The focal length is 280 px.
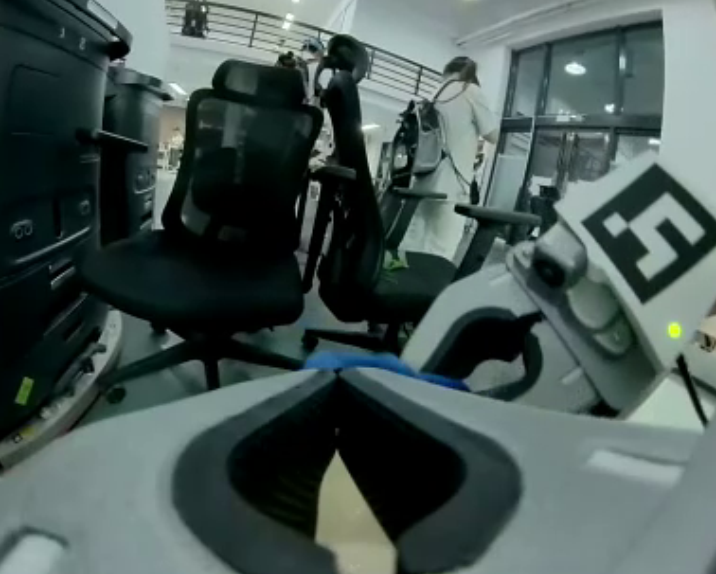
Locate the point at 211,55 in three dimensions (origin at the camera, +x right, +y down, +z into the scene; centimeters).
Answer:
(-260.4, -403.9, 364.5)

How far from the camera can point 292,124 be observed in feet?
2.967

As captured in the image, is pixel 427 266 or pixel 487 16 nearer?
pixel 427 266

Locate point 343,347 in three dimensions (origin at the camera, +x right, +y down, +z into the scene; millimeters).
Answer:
(-60, 263, 1243)

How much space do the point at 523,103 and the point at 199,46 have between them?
6.770m

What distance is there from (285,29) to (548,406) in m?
6.432

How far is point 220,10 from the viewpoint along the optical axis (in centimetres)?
351.3

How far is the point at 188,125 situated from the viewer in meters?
0.803

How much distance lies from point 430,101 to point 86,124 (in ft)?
4.961

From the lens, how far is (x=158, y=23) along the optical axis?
1.646 m

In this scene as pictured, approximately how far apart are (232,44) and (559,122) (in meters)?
6.350

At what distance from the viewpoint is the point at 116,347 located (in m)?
0.766

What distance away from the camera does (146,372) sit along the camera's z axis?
0.711 meters

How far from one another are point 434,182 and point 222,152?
3.410 feet

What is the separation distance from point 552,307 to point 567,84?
675.1 cm

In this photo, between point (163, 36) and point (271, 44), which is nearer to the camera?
point (163, 36)

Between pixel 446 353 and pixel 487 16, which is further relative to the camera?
pixel 487 16

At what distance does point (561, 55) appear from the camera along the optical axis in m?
3.937

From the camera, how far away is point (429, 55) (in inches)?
202.66

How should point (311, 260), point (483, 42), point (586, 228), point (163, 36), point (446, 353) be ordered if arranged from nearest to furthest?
point (586, 228) → point (446, 353) → point (311, 260) → point (163, 36) → point (483, 42)

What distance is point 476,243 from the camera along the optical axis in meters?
0.701

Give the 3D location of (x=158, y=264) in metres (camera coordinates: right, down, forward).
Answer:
(-0.494, -0.042, 0.614)

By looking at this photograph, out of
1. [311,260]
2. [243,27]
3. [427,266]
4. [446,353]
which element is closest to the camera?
[446,353]
